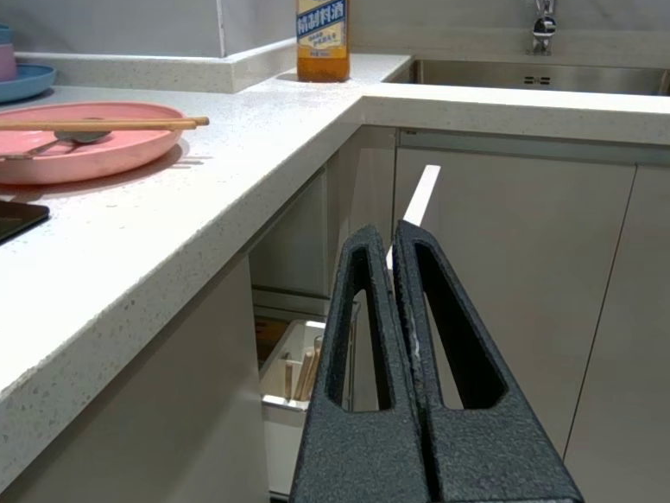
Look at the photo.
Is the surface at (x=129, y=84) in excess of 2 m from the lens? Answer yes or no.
no
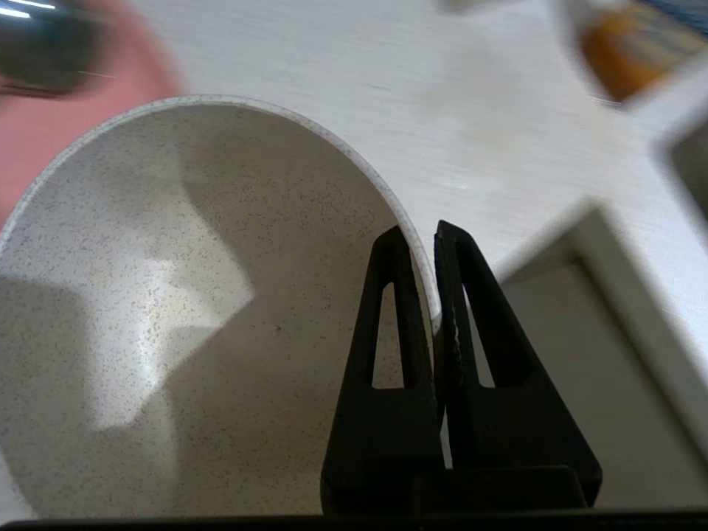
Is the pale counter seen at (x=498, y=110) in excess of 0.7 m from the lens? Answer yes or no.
no
